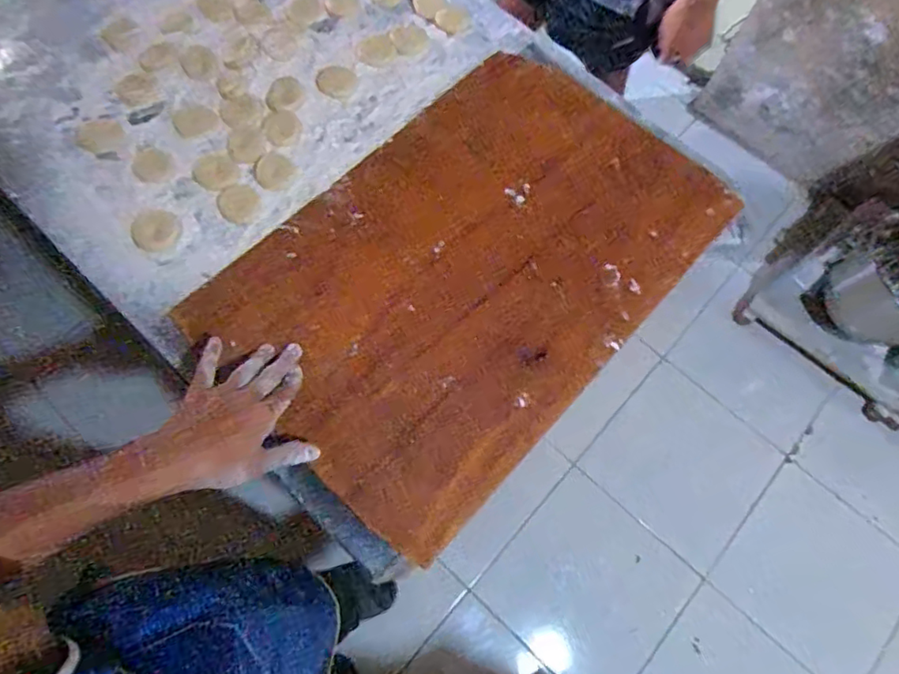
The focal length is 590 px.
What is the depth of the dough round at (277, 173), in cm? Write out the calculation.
Edges: (261, 187), (289, 159)
Real span ≈ 4.7 cm
Span in pixels = sqrt((289 - 261)^2 + (187 - 159)^2) = 40 px
Distance from the camera = focal length * real span / span in pixels = 590 * 4.7 / 40 = 69.3 cm
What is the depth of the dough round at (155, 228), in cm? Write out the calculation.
Edges: (130, 230), (181, 230)
Real span ≈ 5.9 cm
Span in pixels = 181 - 130 = 51 px
Distance from the camera = focal length * real span / span in pixels = 590 * 5.9 / 51 = 68.3 cm
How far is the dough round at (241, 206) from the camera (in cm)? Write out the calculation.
Edges: (216, 203), (261, 203)
Real span ≈ 5.1 cm
Span in pixels = 261 - 216 = 45 px
Distance from the camera = focal length * real span / span in pixels = 590 * 5.1 / 45 = 66.9 cm
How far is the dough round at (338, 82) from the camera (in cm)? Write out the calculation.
Edges: (315, 82), (357, 82)
Real span ≈ 5.2 cm
Span in pixels = 357 - 315 = 42 px
Distance from the camera = focal length * real span / span in pixels = 590 * 5.2 / 42 = 73.0 cm
